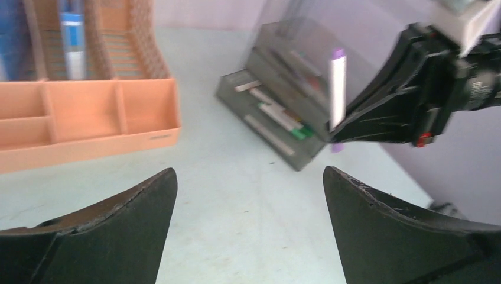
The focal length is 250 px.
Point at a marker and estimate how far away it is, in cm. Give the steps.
Location: (277, 115)
Endpoints: (261, 102), (305, 137)
Apparent size = √((305 - 261)² + (137 - 102)²) = 56 px
True size ≈ 12.4 cm
Distance = focal length · true size / apparent size = 250 · 12.4 / 56 = 55.4 cm
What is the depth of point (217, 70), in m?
0.614
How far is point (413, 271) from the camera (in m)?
0.067
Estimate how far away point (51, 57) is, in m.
0.427
